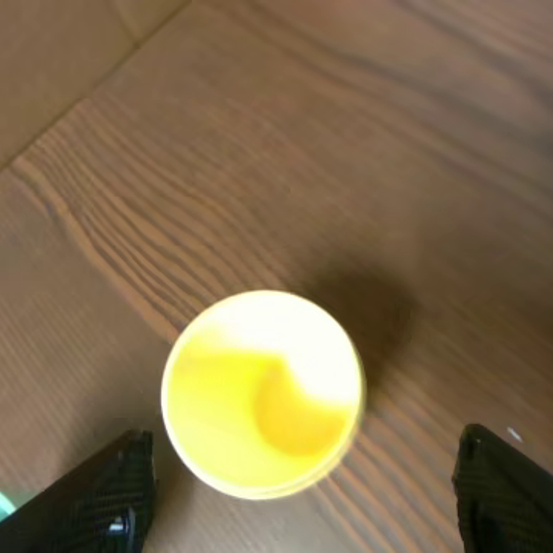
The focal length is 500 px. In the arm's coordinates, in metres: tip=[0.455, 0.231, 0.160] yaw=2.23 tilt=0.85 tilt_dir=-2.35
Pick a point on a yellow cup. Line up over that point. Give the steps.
Yellow cup: at (264, 381)
Where the gripper would land: (328, 464)
Gap right in the picture ≈ -0.040 m
Gap up in the picture ≈ 0.043 m
Picture right, in the arm's axes = (cos(yaw), sin(yaw)) = (cos(2.23), sin(2.23)) = (-0.612, 0.790)
Picture up, in the arm's axes = (-sin(yaw), cos(yaw)) = (-0.790, -0.612)
Move = gap right × picture right + gap up × picture up = -0.040 × (-0.612, 0.790) + 0.043 × (-0.790, -0.612) = (-0.009, -0.058) m
New position = tip + move = (0.455, 0.231) + (-0.009, -0.058) = (0.446, 0.173) m
Length of the move = √((-0.009)² + (-0.058)²) = 0.059 m
Lined up to begin with (within 0.02 m)? 0.059 ≥ 0.02, so no
